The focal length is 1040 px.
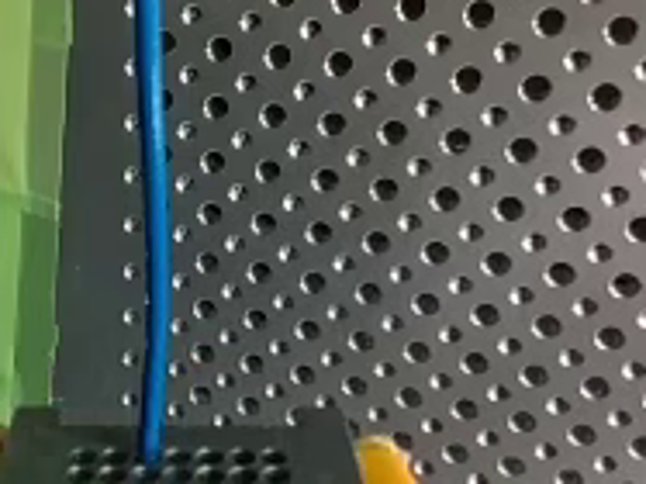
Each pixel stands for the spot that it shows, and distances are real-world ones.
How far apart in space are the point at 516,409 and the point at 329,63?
5.56 inches

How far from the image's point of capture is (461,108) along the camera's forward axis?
344mm

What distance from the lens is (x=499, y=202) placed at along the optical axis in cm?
35.5

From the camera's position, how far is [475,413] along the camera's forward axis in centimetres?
39.4

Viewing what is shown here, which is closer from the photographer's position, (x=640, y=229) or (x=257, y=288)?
(x=640, y=229)

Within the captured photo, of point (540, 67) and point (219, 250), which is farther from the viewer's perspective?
point (219, 250)

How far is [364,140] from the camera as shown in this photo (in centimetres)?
35.5

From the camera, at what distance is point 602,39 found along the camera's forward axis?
327 mm

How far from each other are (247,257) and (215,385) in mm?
60

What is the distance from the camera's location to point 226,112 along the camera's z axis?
361mm

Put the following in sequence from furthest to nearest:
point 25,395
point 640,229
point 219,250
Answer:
point 25,395
point 219,250
point 640,229

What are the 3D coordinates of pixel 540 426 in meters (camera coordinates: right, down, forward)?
(0.077, 0.067, 0.387)

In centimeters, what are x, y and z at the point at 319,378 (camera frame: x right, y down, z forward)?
(-0.1, 5.2, 39.8)

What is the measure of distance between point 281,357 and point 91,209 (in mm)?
92

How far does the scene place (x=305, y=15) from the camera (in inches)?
13.43

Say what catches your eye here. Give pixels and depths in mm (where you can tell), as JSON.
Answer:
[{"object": "thin blue cable", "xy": [153, 136]}, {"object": "perforated metal worktop", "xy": [547, 222], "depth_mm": 354}]

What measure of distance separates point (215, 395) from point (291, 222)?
84mm

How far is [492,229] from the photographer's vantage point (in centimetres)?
35.9
